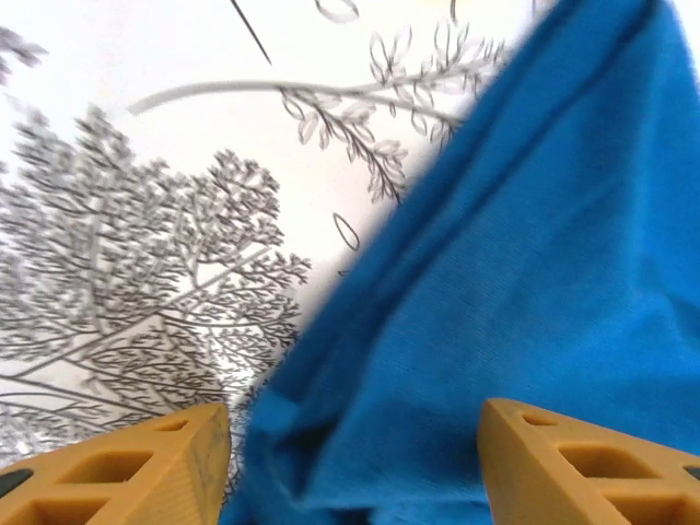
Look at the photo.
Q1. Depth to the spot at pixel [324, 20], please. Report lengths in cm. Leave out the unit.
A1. 6.8

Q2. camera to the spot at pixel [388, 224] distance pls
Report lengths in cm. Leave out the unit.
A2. 8.6

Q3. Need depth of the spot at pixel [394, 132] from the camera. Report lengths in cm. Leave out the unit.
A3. 7.9

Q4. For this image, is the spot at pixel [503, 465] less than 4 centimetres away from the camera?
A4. No

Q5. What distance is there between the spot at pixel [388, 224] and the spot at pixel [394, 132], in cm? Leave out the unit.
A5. 1.8

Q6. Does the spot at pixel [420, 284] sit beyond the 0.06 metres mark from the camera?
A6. Yes

